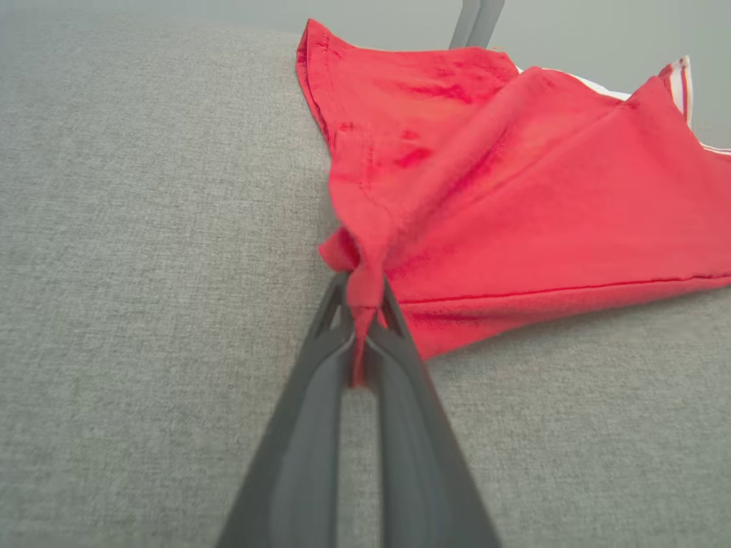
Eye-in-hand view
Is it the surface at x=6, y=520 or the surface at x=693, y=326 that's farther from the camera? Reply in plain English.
Depth comparison of the surface at x=6, y=520 and the surface at x=693, y=326: the farther is the surface at x=693, y=326.

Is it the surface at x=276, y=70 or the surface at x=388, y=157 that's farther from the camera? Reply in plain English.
Depth comparison of the surface at x=276, y=70 and the surface at x=388, y=157: the farther is the surface at x=276, y=70.

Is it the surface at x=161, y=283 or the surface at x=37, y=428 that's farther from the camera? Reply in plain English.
Depth comparison of the surface at x=161, y=283 and the surface at x=37, y=428: the farther is the surface at x=161, y=283.

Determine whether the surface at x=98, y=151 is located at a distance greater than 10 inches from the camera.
no

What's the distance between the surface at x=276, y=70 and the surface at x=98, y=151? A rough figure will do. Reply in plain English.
The straight-line distance between the surface at x=276, y=70 and the surface at x=98, y=151 is 6 inches.

